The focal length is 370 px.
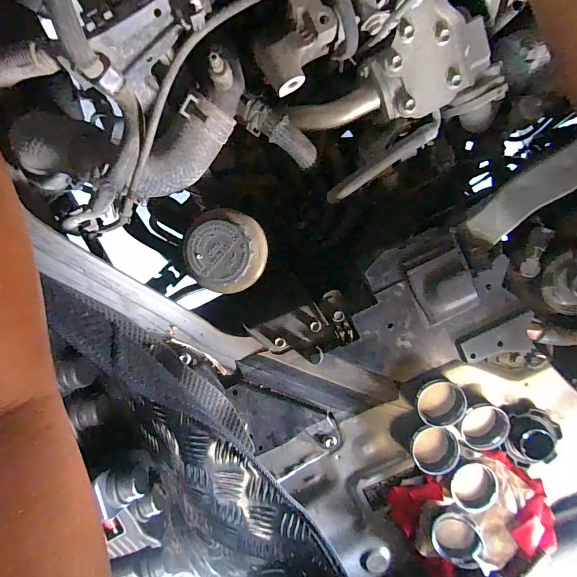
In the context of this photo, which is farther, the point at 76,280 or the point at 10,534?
the point at 76,280

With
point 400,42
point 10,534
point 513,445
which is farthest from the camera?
point 513,445

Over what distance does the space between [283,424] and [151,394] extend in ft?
0.458

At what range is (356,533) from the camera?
16.59 inches

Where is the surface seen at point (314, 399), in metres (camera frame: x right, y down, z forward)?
(0.029, 0.122, 0.399)

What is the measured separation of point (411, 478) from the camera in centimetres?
40.6

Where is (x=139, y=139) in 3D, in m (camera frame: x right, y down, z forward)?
(-0.126, -0.125, 0.319)

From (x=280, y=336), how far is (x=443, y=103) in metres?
0.282

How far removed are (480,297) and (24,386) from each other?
0.379 m

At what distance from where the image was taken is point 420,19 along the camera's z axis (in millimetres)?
332

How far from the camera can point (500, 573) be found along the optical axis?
383 millimetres

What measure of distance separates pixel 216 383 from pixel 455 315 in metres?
0.257

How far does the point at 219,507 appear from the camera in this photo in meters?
0.421

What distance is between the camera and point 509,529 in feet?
1.304

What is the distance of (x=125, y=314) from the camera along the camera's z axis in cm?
37.7

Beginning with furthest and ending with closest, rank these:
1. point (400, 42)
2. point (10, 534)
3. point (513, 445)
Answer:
point (513, 445) > point (400, 42) > point (10, 534)

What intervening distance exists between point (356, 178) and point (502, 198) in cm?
14.8

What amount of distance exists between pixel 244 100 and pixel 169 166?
0.308 feet

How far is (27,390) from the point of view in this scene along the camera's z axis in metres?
0.178

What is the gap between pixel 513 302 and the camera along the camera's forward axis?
0.373 m

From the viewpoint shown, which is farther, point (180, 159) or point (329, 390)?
point (329, 390)

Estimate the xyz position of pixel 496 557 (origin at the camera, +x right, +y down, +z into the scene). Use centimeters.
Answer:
(23.0, 29.7, 39.1)

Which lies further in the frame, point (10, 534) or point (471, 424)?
point (471, 424)
